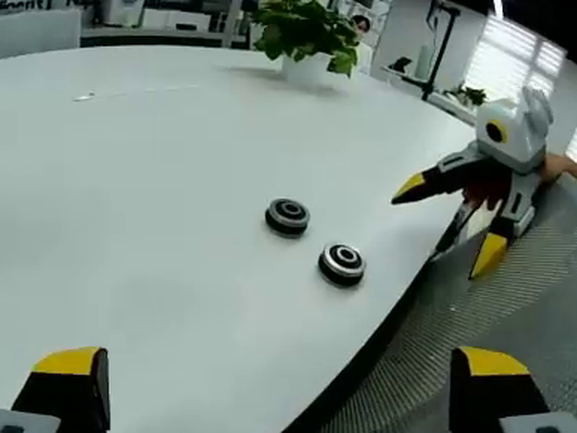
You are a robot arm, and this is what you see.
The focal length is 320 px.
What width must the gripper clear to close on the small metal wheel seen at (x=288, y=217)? Roughly 4.0cm
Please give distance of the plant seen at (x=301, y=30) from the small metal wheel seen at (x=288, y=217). Roughly 74.0cm
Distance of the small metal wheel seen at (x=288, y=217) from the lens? Roughly 30.1cm
